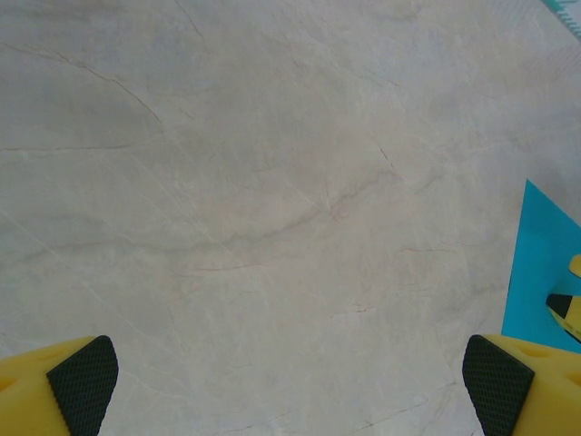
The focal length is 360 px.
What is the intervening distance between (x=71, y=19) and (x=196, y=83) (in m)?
0.06

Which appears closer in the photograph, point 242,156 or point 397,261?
point 242,156

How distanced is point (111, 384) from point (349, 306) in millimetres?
175

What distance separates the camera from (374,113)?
0.26 m

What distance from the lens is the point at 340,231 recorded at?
0.24 metres

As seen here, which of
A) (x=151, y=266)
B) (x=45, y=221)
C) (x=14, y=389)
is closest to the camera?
(x=14, y=389)

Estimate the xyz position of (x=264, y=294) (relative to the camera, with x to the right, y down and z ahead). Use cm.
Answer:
(-1.2, 4.4, 20.9)

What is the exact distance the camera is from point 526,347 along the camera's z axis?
0.263 feet

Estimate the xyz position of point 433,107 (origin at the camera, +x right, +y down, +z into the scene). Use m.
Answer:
(0.125, -0.094, 0.298)

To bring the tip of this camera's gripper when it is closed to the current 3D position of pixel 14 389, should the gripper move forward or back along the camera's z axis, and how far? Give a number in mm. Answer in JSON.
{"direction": "back", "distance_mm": 27}

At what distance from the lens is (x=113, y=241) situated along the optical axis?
0.554 feet

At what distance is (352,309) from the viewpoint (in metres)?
0.24

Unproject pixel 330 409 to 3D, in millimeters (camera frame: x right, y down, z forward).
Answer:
(30, 123, 230)

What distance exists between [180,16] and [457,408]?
353 mm

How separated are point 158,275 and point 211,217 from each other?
1.61 inches

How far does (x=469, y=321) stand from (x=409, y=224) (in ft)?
0.37

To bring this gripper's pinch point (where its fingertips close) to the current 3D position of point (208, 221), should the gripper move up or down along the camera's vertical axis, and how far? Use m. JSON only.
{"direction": "up", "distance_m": 0.034}

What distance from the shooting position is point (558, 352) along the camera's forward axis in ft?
0.25

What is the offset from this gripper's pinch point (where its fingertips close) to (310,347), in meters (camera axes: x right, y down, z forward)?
(0.015, 0.046, 0.131)

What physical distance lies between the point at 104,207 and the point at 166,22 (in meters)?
0.10

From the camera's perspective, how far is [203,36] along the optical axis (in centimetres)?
19.6

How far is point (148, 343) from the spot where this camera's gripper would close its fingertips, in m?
0.11

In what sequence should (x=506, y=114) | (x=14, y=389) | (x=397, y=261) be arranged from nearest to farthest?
(x=14, y=389), (x=397, y=261), (x=506, y=114)

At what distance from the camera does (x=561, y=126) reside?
42.4 cm

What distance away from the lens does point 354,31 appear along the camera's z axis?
255mm

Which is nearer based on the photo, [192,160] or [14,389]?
[14,389]
